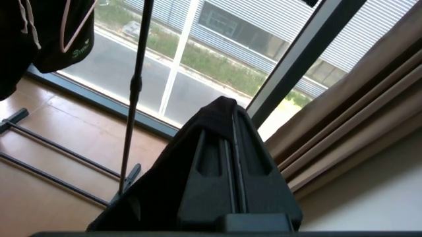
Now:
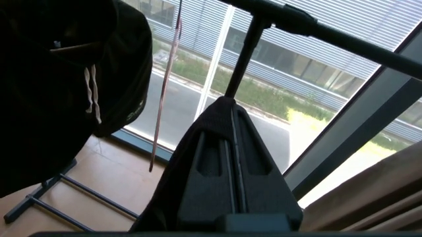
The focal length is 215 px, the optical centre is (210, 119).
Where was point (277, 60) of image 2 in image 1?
[251, 40]
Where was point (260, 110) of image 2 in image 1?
[233, 89]
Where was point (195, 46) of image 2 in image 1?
[170, 20]
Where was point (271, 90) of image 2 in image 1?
[245, 69]
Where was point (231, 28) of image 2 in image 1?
[206, 3]
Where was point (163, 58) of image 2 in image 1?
[135, 31]
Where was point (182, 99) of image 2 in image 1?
[157, 75]
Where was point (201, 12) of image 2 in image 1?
out of view
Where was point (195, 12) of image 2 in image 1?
out of view
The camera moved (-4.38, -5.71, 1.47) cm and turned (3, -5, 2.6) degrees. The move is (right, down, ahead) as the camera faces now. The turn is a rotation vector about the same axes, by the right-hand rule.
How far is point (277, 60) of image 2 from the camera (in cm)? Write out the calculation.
Same point in image 1: (251, 40)
Lens distortion: small
Corrected for the turn = (251, 40) rotated by (-3, 5, -2.6) degrees = (266, 49)
Parallax in x = 266 - 277 = -11 px
Pixels from centre = 266 - 210 = 56 px
Depth = (focal length * move right - pixels from centre * move ahead) / parallax = (215 * (-4.38) - 56 * 1.47) / (-11) = (-941.7 - 82.32) / (-11) = -1024.02 / (-11) = 93.1 cm
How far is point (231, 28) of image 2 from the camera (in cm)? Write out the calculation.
Same point in image 1: (206, 3)
Lens distortion: small
Corrected for the turn = (206, 3) rotated by (-3, 5, -2.6) degrees = (220, 17)
Parallax in x = 220 - 231 = -11 px
Pixels from centre = 220 - 210 = 10 px
Depth = (focal length * move right - pixels from centre * move ahead) / parallax = (215 * (-4.38) - 10 * 1.47) / (-11) = (-941.7 - 14.7) / (-11) = -956.4 / (-11) = 86.9 cm
